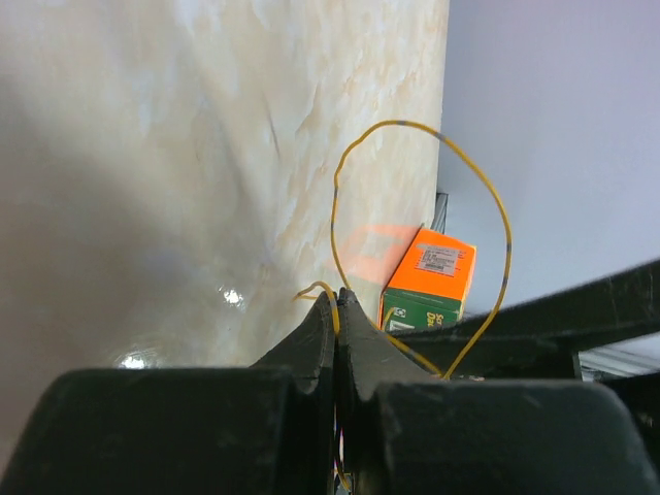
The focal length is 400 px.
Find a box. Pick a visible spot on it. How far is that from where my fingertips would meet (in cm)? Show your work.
Where the fingertips would meet: at (337, 300), depth ≈ 14.9 cm
Box: at (427, 289), depth ≈ 36.2 cm
Forward = object depth − fingertip depth = 36.2 − 14.9 = 21.3 cm
Right of the fingertips ≈ 8.2 cm
Down from the fingertips ≈ 1.8 cm
Total distance = √(forward² + right² + down²) = √(21.3² + 8.2² + 1.8²) = 22.9 cm
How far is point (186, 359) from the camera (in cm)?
12.8
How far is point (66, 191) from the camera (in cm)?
8.1
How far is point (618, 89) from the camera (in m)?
0.430
